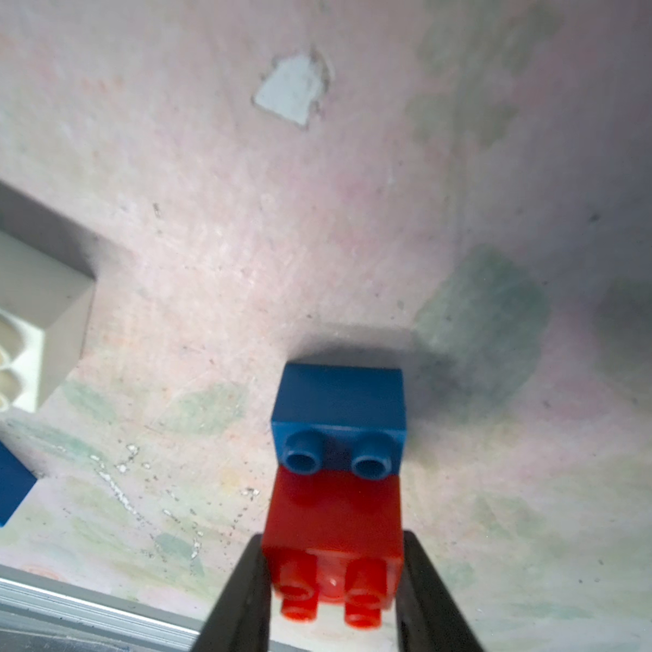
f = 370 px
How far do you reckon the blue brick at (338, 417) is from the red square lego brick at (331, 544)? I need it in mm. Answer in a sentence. I'd say 26 mm.
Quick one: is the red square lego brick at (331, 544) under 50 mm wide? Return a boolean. true
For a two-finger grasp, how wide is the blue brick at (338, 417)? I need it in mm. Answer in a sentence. I'd estimate 31 mm.
